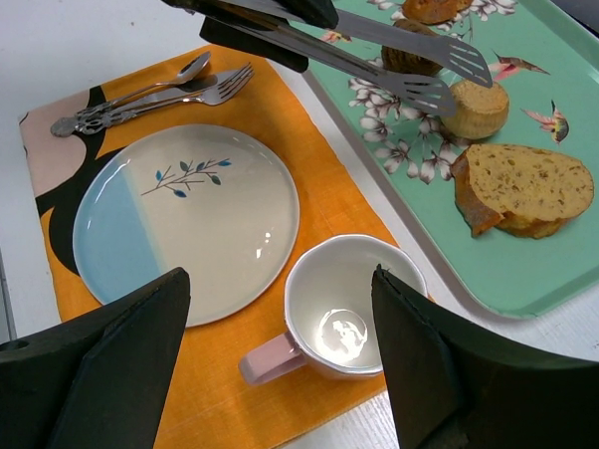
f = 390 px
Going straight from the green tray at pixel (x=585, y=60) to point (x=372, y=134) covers 274 millimetres.
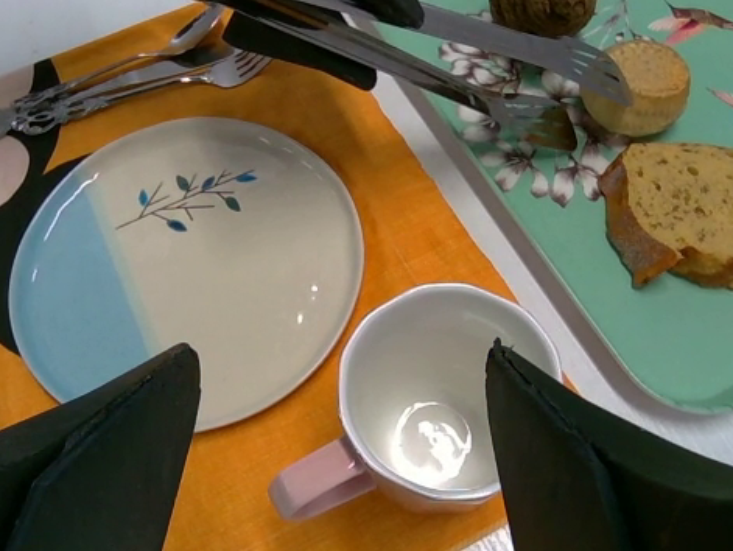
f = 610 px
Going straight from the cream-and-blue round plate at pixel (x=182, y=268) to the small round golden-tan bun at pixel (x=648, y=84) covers 307 millimetres.
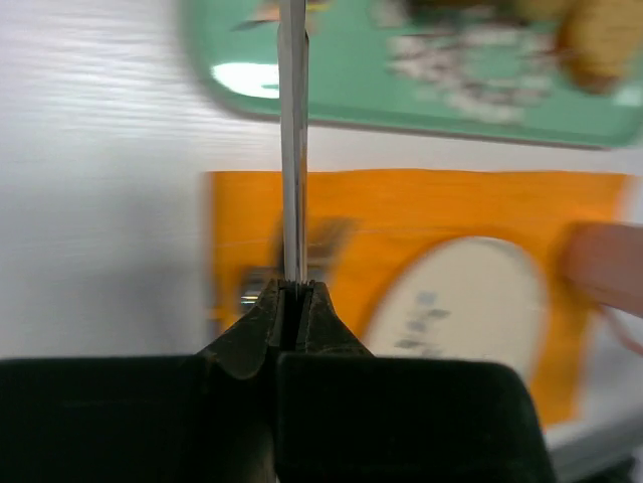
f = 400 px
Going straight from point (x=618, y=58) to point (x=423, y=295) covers 255 millimetres.
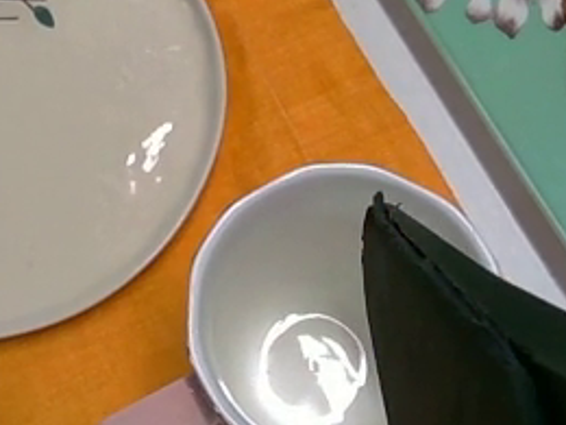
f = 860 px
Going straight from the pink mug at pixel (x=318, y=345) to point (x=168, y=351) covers 57 millimetres.
